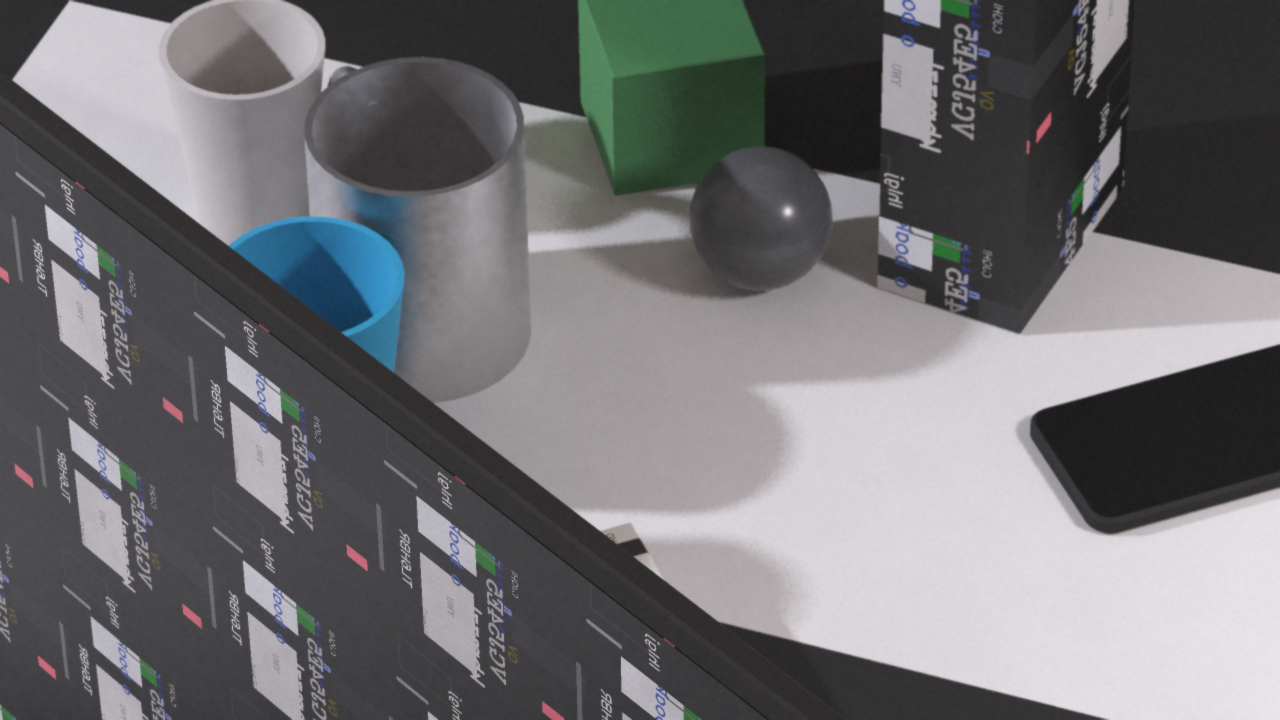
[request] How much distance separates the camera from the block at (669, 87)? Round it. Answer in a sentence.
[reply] It's 7 feet away.
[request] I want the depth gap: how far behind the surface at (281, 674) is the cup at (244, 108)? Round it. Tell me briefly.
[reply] Just about 2 feet.
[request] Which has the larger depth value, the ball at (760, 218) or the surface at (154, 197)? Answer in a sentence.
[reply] The ball at (760, 218) is farther.
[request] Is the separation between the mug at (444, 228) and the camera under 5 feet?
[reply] No
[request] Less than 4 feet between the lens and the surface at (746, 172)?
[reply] No
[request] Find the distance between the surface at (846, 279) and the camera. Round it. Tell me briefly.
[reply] 7 feet or so.
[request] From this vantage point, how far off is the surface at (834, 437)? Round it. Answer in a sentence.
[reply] It's about 7 feet away.
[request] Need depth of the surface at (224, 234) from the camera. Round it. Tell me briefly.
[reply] Depth: 7 feet.
